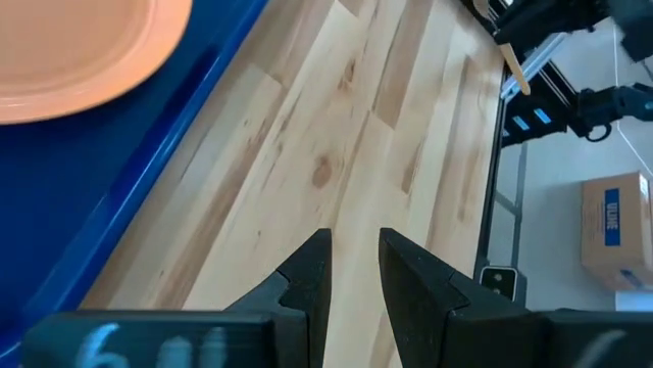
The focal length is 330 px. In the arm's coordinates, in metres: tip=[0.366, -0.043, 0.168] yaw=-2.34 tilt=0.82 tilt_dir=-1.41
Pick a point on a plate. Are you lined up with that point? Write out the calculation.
Plate: at (85, 47)
Going straight down, the gripper lands at: (217, 265)
Error right in the image ~ -0.107 m
Error up in the image ~ 0.143 m
Image right, in the arm's axes = (cos(yaw), sin(yaw)) = (cos(-2.34), sin(-2.34)) = (-0.696, -0.718)
Image up, in the arm's axes = (-sin(yaw), cos(yaw)) = (0.718, -0.696)
Move = error right * image right + error up * image up = -0.107 * (-0.696, -0.718) + 0.143 * (0.718, -0.696) = (0.177, -0.023) m
Target = tip + move = (0.366, -0.043) + (0.177, -0.023) = (0.543, -0.066) m
Length of the move = sqrt(0.177**2 + (-0.023)**2) = 0.178 m
Lined up (within 0.02 m)? 0.178 >= 0.02, so no
